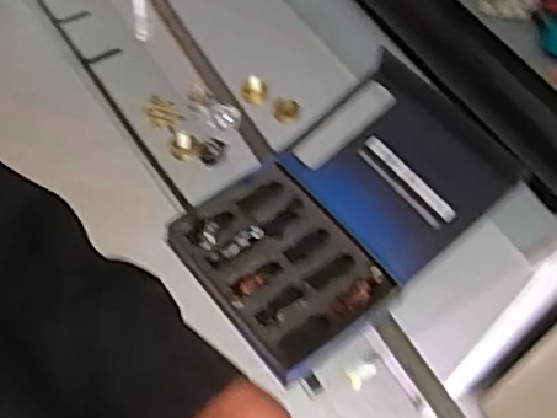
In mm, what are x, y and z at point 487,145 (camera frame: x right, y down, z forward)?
(253, -77, 869)

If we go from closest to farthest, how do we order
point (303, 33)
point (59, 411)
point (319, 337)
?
point (59, 411)
point (319, 337)
point (303, 33)

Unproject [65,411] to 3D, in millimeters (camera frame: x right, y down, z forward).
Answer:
(-103, 98, 336)

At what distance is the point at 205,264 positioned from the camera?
85.5 cm

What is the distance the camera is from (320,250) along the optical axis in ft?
2.882

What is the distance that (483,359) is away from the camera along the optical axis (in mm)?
1356

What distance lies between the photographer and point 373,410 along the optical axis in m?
1.518

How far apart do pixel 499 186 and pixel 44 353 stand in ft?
2.091

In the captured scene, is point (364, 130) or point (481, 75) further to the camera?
point (481, 75)

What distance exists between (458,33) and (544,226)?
0.319 m

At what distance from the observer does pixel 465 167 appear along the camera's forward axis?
0.868 m

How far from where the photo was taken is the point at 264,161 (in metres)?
0.935

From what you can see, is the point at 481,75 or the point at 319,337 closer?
the point at 319,337

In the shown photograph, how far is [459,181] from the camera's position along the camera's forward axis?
2.836ft

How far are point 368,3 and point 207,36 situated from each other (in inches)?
13.58

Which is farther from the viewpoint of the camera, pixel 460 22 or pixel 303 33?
pixel 303 33

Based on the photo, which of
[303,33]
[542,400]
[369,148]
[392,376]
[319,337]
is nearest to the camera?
[319,337]

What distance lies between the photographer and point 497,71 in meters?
1.013

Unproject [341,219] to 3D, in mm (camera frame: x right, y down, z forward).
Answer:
(79, 13, 896)

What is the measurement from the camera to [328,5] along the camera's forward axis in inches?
47.74

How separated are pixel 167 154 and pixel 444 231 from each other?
390mm

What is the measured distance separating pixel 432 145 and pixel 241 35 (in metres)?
0.561

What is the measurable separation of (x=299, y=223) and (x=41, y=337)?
57.7cm
